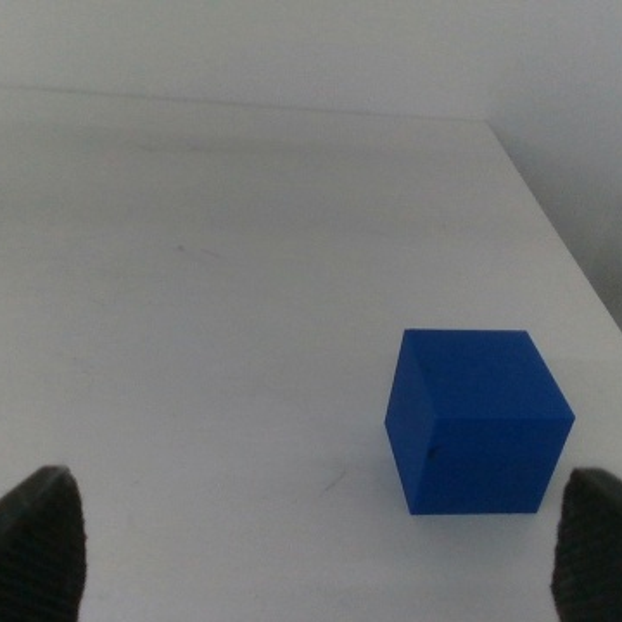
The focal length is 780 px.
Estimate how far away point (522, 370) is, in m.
0.293
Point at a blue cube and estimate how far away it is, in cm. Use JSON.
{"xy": [477, 420], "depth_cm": 27.2}
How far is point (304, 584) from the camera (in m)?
0.274
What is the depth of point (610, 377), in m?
0.385
